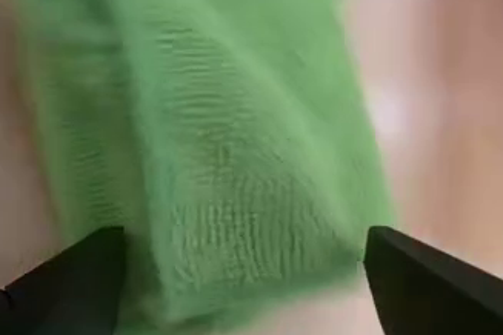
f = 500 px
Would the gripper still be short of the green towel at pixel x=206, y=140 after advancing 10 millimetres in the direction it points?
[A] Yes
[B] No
A
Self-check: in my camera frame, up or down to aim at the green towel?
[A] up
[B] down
A
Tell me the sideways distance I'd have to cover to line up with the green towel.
11 millimetres left.
